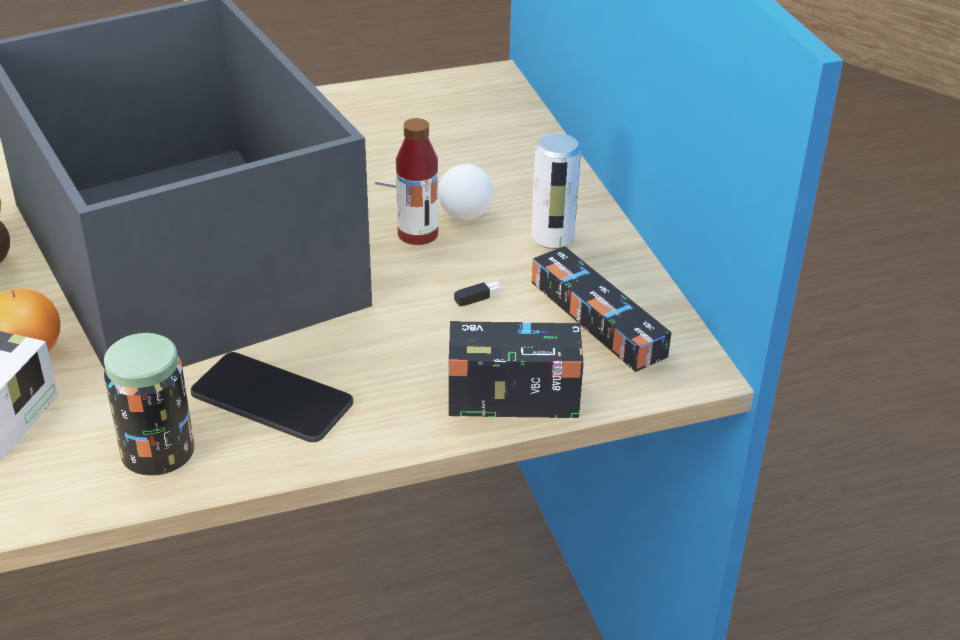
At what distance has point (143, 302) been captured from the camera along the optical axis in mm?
1355

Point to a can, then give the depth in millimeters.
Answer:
[555,190], 1556 millimeters

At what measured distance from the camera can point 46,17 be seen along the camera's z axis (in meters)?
3.764

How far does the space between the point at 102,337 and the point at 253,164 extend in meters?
0.238

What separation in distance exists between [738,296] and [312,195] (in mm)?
460

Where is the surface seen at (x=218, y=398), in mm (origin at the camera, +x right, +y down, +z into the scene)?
(-270, 81, 1376)

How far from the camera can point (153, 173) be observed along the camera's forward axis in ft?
5.663

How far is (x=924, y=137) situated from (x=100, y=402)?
250.7 centimetres

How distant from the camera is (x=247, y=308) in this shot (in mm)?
1427

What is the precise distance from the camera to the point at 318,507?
90.10 inches

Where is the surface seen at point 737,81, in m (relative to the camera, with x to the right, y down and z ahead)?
(0.256, -0.237, 1.322)

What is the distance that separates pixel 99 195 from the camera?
1683 mm

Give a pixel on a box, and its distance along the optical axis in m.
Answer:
(601, 308), 1.460 m

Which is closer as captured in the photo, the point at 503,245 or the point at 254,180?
the point at 254,180

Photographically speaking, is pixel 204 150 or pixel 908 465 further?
pixel 908 465

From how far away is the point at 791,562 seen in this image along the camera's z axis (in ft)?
7.244

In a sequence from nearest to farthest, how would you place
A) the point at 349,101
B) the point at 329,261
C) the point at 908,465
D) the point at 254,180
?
the point at 254,180 < the point at 329,261 < the point at 349,101 < the point at 908,465

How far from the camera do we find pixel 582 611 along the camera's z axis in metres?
2.119

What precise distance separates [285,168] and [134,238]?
0.166 metres
